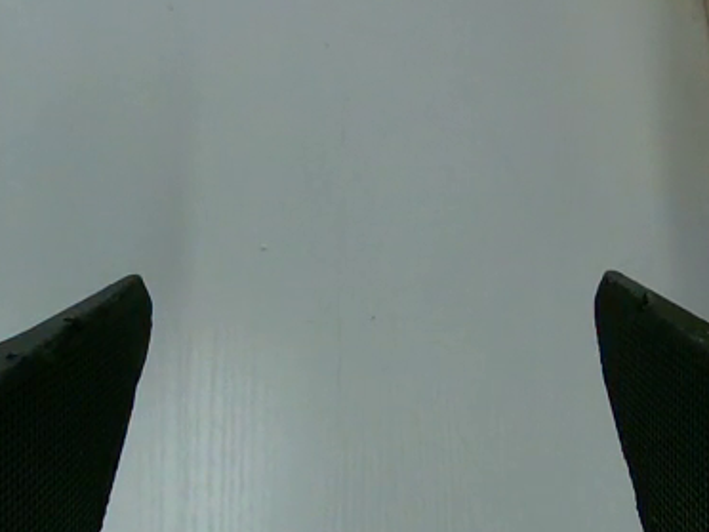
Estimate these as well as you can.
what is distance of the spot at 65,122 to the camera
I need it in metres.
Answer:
Along the camera's viewing axis, the spot at 65,122 is 0.297 metres out.
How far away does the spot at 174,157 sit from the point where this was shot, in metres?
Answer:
The distance between the lens and the spot at 174,157 is 0.321 metres.
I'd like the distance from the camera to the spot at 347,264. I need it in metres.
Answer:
In this image, the depth of the spot at 347,264 is roughly 0.364 metres.
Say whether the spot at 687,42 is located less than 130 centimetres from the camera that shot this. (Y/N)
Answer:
Y
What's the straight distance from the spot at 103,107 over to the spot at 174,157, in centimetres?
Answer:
As the crow flies, the spot at 103,107 to the spot at 174,157 is 3.5 centimetres.
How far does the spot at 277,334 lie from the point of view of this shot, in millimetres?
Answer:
The camera is separated from the spot at 277,334 by 340 millimetres.
